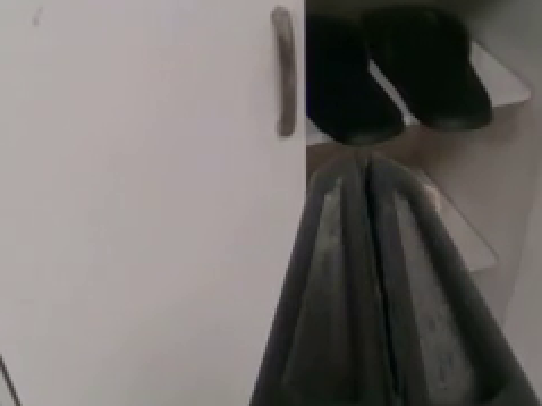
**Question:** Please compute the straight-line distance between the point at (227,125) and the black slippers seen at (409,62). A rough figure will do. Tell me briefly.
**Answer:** roughly 0.23 m

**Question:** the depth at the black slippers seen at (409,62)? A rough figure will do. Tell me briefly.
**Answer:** Approximately 0.65 m.

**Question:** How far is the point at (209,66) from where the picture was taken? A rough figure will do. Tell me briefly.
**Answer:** The camera is 0.46 m from the point at (209,66).

